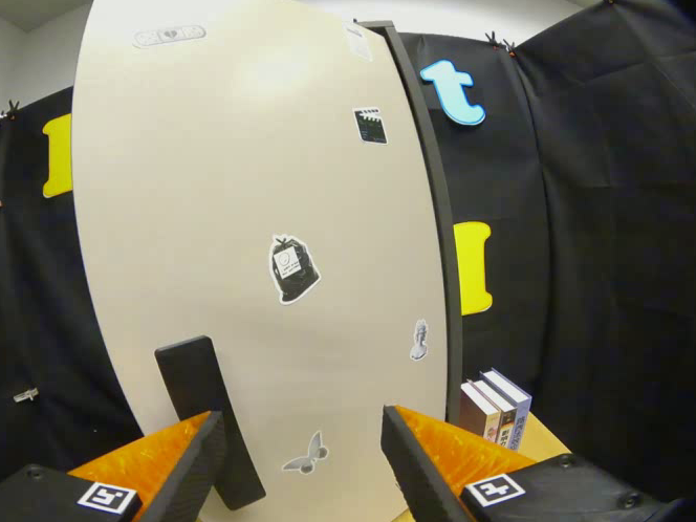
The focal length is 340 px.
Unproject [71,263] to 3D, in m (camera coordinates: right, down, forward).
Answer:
(-0.742, 0.003, 0.714)

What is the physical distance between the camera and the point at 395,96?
38.3 centimetres

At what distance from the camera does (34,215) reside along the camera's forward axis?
680 millimetres

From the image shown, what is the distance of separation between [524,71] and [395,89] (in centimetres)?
108.4

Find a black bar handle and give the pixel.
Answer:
(193, 371)

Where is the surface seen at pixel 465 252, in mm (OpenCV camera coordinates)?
(389, -35, 1087)

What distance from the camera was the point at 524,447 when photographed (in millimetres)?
633

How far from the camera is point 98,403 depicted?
0.745 meters

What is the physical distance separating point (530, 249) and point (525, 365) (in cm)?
52.3

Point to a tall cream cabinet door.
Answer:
[239,224]

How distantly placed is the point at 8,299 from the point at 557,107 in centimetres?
190.1

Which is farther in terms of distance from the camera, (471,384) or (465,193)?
(465,193)

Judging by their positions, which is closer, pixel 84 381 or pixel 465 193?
pixel 84 381

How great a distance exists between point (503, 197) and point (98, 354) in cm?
138.5

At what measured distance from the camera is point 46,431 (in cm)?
64.3

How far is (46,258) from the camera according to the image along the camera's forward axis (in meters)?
0.696

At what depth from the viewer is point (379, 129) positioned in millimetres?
347

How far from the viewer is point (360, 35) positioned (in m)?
0.344
